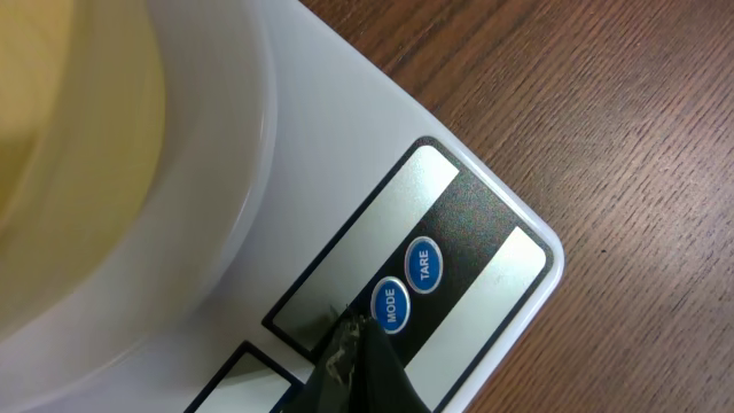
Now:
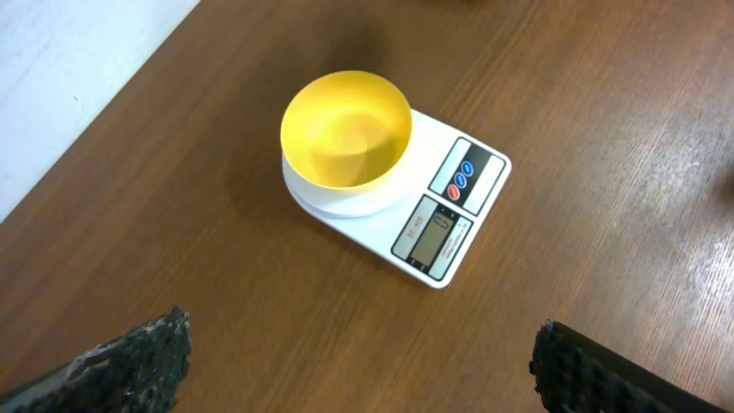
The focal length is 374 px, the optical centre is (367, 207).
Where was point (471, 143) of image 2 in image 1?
[460, 171]
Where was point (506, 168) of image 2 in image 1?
[545, 281]
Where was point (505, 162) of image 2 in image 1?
[550, 257]
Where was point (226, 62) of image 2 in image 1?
out of view
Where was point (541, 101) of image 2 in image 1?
[680, 61]
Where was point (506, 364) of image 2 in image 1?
out of view
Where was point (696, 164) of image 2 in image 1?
out of view
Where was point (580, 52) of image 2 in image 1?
out of view
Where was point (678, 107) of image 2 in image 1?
out of view
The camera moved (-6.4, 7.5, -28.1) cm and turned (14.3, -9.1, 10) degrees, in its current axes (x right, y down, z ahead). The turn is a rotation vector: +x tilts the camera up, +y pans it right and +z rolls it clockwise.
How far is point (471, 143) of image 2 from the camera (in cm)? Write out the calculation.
Same point in image 1: (460, 171)
Lens distortion: small
Corrected for the turn = (460, 171) rotated by (-14.3, 9.1, -10) degrees = (527, 243)
Disparity in y = 243 - 143 = 100 px
Pixels from centre = 243 - 207 = 36 px
Depth = (focal length * move down - pixels from centre * move ahead) / disparity = (374 * 7.5 - 36 * (-28.1)) / 100 = (2805 - (-1011.6)) / 100 = 3816.6 / 100 = 38.2 cm
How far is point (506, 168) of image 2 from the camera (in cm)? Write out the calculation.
Same point in image 1: (545, 281)
Lens distortion: small
Corrected for the turn = (545, 281) rotated by (-14.3, 9.1, -10) degrees = (665, 353)
Disparity in y = 353 - 168 = 185 px
Pixels from centre = 353 - 207 = 146 px
Depth = (focal length * move down - pixels from centre * move ahead) / disparity = (374 * 7.5 - 146 * (-28.1)) / 185 = (2805 - (-4102.6)) / 185 = 6907.6 / 185 = 37.3 cm
